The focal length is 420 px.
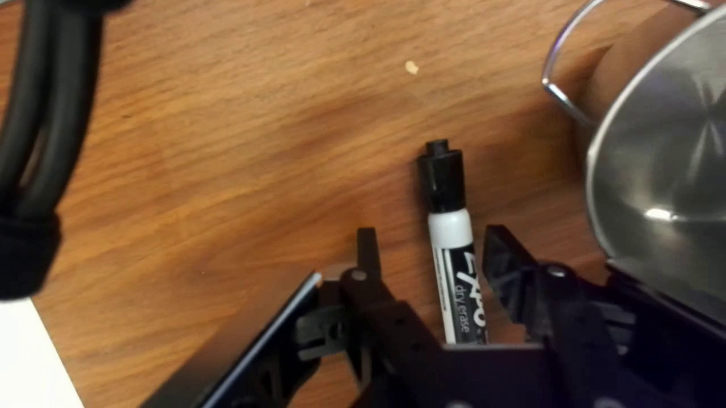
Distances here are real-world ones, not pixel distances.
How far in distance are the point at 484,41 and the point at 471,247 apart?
0.082 meters

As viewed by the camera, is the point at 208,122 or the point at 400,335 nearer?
the point at 400,335

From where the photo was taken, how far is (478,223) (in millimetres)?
178

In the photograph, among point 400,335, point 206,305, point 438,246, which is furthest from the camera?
point 206,305

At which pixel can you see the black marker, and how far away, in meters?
(454,237), 0.154 meters

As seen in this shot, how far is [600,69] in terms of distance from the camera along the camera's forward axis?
158mm

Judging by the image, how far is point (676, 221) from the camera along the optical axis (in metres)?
0.167

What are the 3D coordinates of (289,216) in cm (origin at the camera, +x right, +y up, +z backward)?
(-3.1, -0.5, -17.6)

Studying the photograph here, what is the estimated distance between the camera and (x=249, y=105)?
0.168 metres

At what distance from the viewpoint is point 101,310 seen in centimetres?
18.3

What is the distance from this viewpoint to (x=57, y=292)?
0.595 feet

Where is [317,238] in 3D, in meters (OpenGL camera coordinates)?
(-0.020, -0.014, -0.178)

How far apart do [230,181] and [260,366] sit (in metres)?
0.100

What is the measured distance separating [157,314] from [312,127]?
0.352ft

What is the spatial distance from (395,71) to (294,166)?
56 mm

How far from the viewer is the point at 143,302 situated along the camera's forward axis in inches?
7.19

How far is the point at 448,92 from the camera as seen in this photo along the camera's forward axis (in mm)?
168

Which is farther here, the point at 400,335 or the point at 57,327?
the point at 57,327
